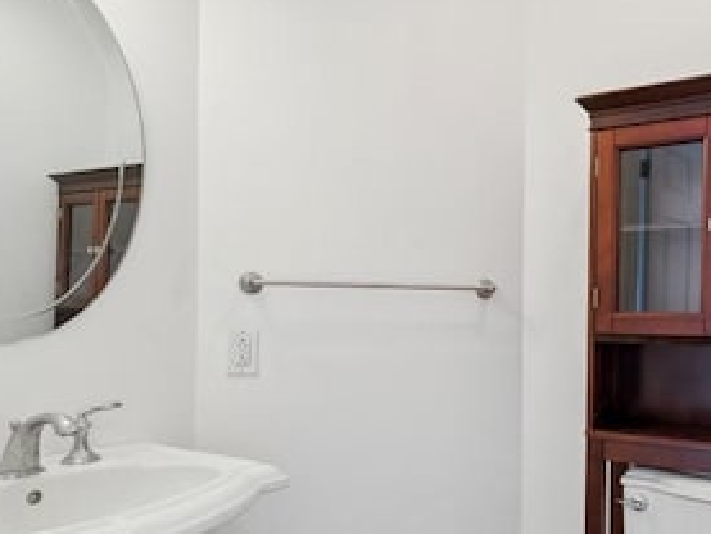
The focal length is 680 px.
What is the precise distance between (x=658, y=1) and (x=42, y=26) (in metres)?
1.41

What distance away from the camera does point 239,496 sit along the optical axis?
121 cm

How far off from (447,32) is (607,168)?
67 centimetres

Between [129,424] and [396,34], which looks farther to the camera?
[396,34]

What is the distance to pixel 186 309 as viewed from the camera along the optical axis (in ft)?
5.55

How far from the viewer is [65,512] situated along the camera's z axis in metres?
1.35

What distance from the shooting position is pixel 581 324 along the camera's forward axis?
5.76ft

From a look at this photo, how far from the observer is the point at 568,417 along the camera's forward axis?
176 centimetres

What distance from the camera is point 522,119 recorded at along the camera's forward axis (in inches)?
75.8

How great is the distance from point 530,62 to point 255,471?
52.8 inches

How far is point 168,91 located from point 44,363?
0.66m

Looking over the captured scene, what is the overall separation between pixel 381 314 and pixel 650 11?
1.06 m

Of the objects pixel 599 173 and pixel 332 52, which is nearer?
pixel 599 173

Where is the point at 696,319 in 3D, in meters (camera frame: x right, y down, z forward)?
(0.73, 0.11, 1.32)

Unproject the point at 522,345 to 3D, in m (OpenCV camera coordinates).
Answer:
(0.49, 0.23, 1.87)

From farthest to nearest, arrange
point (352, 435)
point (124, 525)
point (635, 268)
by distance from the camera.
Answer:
point (352, 435), point (635, 268), point (124, 525)

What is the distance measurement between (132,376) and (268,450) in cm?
36

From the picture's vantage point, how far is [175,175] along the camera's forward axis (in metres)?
1.70

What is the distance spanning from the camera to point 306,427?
1.74 metres

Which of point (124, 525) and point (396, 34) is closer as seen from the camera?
point (124, 525)

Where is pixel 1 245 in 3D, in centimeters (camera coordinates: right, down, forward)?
(-65, -3, 147)

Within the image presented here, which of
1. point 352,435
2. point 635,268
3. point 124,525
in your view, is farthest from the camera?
point 352,435

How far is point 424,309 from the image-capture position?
1.82 meters
